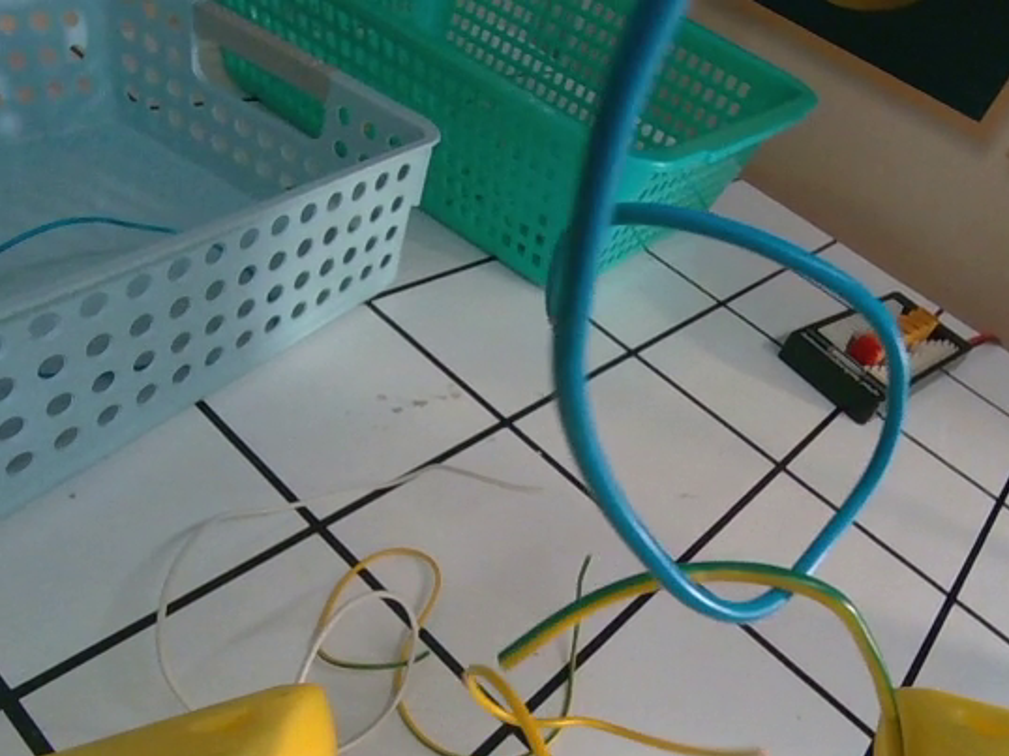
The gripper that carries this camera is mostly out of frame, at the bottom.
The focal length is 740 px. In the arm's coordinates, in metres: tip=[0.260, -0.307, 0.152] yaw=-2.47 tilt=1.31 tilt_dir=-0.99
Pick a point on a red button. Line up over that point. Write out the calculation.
Red button: at (869, 359)
Spot straight below the gripper: below the image
Error right in the image ≈ 0.205 m
Error up in the image ≈ 0.316 m
Image right, in the arm's axes = (cos(yaw), sin(yaw)) = (cos(-2.47), sin(-2.47)) = (-0.783, -0.622)
Image up, in the arm's axes = (-sin(yaw), cos(yaw)) = (0.622, -0.783)
Move = error right * image right + error up * image up = 0.205 * (-0.783, -0.622) + 0.316 * (0.622, -0.783) = (0.036, -0.375) m
New position = tip + move = (0.260, -0.307) + (0.036, -0.375) = (0.296, -0.682) m
Length of the move = sqrt(0.036^2 + (-0.375)^2) = 0.377 m
Lined up to begin with (within 0.02 m)? 0.377 >= 0.02, so no
